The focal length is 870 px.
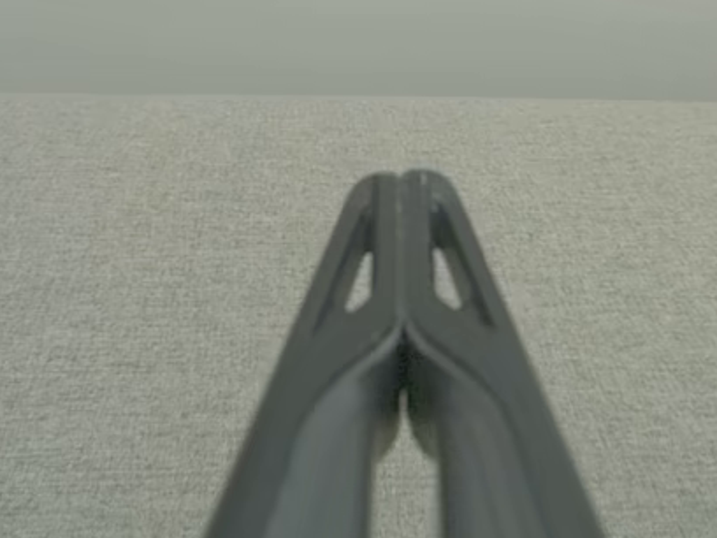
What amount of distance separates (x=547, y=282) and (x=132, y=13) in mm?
470

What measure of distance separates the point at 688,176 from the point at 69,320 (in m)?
0.274

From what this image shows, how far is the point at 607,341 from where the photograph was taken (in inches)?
12.01

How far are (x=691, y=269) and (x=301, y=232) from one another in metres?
0.154

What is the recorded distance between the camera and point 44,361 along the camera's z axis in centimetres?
29.1

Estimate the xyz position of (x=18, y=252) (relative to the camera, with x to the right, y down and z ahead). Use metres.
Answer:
(-0.130, -0.007, 0.333)

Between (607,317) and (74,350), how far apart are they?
0.610 feet

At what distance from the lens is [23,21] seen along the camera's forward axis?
67.3 cm

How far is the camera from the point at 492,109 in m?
0.451

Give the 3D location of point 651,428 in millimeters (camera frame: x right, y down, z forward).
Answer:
(92, 49, 278)

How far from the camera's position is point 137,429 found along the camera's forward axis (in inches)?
10.75

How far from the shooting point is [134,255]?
1.095 ft

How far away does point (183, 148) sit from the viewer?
0.399 metres

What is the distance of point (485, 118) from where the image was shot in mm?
439

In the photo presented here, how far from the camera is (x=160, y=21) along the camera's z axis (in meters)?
0.669

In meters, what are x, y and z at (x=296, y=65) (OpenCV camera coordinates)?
(-0.050, -0.168, 0.692)
